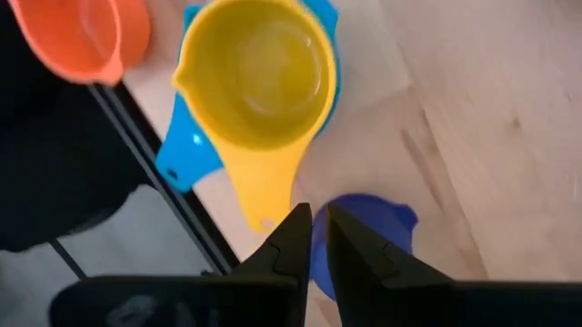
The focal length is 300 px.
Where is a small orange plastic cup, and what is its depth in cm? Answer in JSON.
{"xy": [85, 34], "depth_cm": 20.7}
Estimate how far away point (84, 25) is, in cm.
20.6
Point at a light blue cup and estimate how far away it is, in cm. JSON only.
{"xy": [188, 159], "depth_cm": 17.3}
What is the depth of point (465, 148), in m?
0.189
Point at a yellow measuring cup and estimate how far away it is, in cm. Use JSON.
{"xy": [255, 76], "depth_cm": 19.1}
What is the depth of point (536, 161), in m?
0.182
